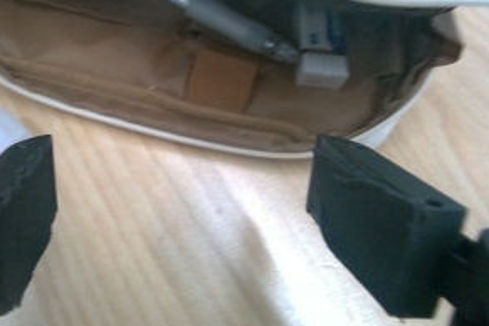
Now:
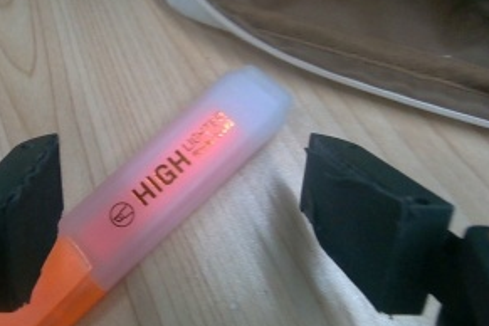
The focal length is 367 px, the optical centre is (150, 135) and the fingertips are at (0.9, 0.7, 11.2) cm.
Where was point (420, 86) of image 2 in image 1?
[136, 112]
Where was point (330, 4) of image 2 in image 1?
[77, 50]
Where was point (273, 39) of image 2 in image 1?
[26, 82]
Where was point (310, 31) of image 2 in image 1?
[56, 73]
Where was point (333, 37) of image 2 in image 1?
[73, 76]
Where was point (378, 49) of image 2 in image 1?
[105, 84]
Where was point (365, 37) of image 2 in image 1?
[97, 75]
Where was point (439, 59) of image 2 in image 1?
[145, 90]
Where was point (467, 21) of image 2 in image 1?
[176, 58]
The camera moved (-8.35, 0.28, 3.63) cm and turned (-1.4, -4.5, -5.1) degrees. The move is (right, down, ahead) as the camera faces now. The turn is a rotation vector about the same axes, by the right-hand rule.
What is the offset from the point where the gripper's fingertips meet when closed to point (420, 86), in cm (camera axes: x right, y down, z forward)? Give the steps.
In image 1: (136, 112)
Lens distortion: small
Without the rotation = (136, 112) rotated by (1.4, 4.5, 5.1) degrees = (167, 103)
Parallax in x = 167 - 420 = -253 px
Pixels from centre = 167 - 150 = 17 px
Depth = (focal length * move right - pixels from centre * move ahead) / parallax = (367 * (-8.35) - 17 * 3.63) / (-253) = (-3064.45 - 61.71) / (-253) = -3126.16 / (-253) = 12.4 cm
Right of the camera: about 9.3 cm
Down from the camera: about -1.7 cm
From the fingertips = (right, down, depth) - fingertips = (9.3, -1.7, 12.4) - (0.9, 0.7, 11.2) = (8.4, -2.4, 1.2) cm
Is that point where the fingertips would close? no
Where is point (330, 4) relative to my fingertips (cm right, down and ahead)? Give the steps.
In image 1: (77, 50)
Lens distortion: small
Without the rotation = (77, 50) rotated by (1.4, 4.5, 5.1) degrees = (114, 37)
Parallax in x = 114 - 330 = -216 px
Pixels from centre = 114 - 150 = -36 px
Depth = (focal length * move right - pixels from centre * move ahead) / parallax = (367 * (-8.35) - (-36) * 3.63) / (-216) = (-3064.45 - (-130.68)) / (-216) = -2933.77 / (-216) = 13.6 cm
Right of the camera = (x - centre x) * depth / focal length = (330 - 150) * 13.6 / 367 = 6.7 cm
Down from the camera = (y - centre y) * depth / focal length = (4 - 135) * 13.6 / 367 = -4.9 cm
From the fingertips = (right, down, depth) - fingertips = (6.7, -4.9, 13.6) - (0.9, 0.7, 11.2) = (5.8, -5.6, 2.4) cm
Is that point where the fingertips would close? no
